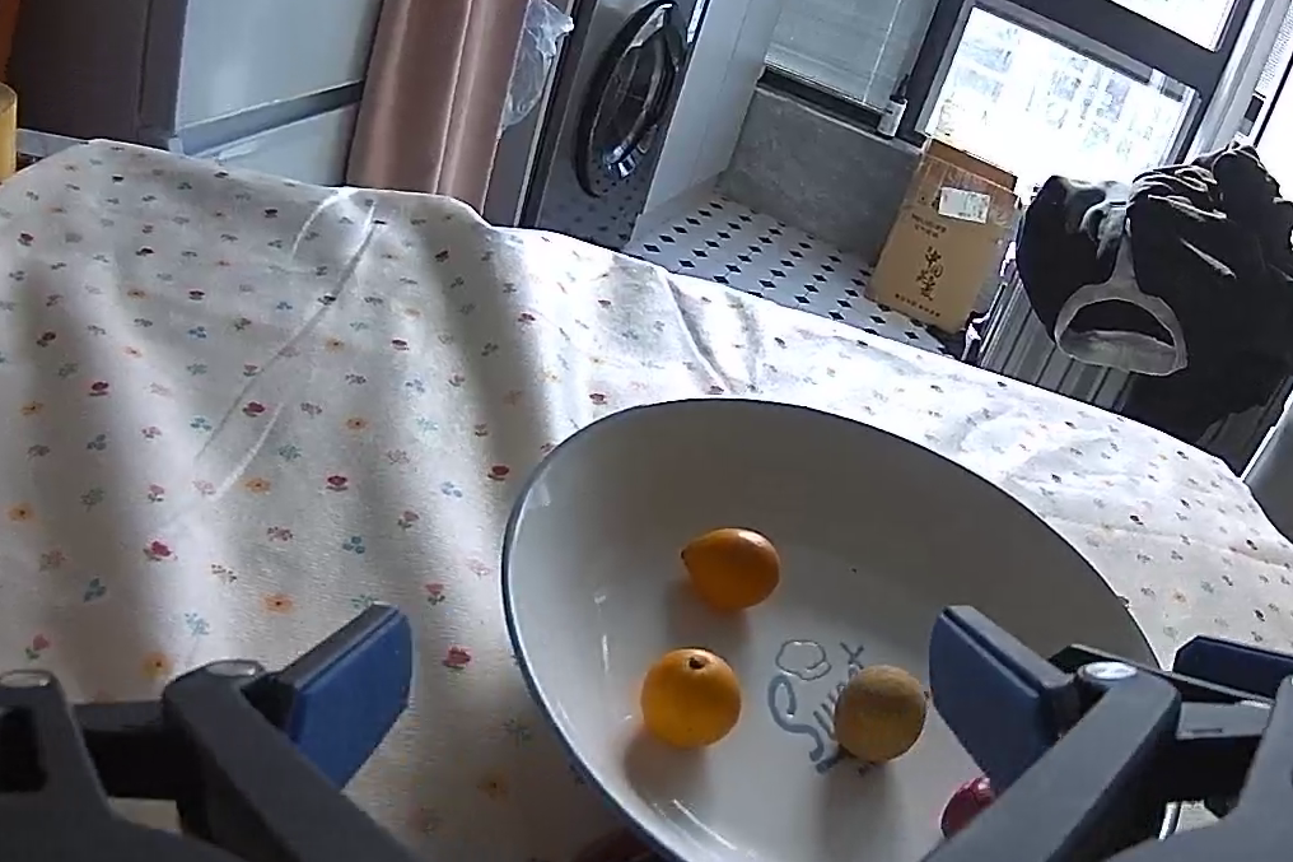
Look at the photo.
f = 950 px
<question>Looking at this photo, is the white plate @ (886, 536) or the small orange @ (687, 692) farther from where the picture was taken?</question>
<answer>The white plate is further.</answer>
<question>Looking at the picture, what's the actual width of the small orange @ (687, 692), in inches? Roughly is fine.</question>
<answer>1 inch wide.</answer>
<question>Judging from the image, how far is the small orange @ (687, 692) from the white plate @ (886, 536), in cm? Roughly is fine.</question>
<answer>Somewhere around 12 centimeters.</answer>
